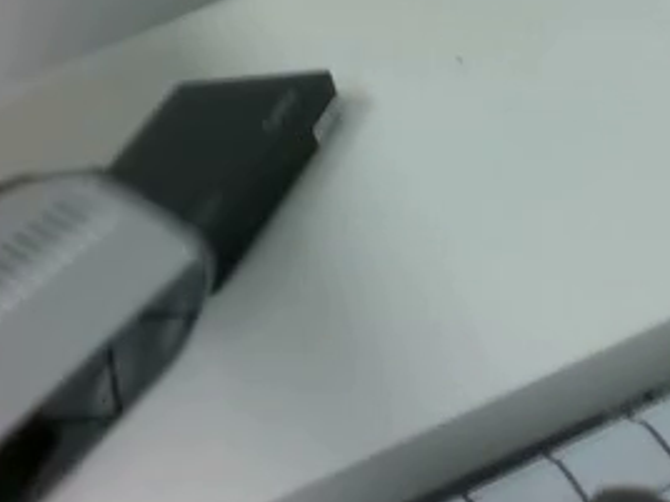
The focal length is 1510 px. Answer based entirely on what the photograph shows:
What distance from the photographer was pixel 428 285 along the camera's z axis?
791 millimetres

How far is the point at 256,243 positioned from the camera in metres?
0.886

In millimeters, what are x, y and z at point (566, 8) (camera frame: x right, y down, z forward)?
(158, -167, 1022)

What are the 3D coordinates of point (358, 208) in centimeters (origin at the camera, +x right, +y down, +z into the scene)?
(1.4, -2.5, 88.3)

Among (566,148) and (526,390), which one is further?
(566,148)

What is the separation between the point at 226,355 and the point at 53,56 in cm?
69.9

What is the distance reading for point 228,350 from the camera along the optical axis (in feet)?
2.624

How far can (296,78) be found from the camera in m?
0.992

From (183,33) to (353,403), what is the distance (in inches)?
21.79

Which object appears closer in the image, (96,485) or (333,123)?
(96,485)

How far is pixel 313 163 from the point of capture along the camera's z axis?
94.8cm

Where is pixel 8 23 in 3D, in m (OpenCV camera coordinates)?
(-0.298, -0.209, 1.396)

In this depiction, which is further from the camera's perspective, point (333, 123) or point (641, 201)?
point (333, 123)

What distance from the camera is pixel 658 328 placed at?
0.705 m

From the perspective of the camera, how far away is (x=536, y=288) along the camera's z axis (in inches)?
29.93

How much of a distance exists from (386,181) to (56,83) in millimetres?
402

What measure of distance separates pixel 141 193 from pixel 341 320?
0.641ft

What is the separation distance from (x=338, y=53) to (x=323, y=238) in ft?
0.821

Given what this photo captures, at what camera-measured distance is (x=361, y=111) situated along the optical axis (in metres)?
0.990

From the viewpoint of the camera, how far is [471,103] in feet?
3.121

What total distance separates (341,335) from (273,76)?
0.926 feet
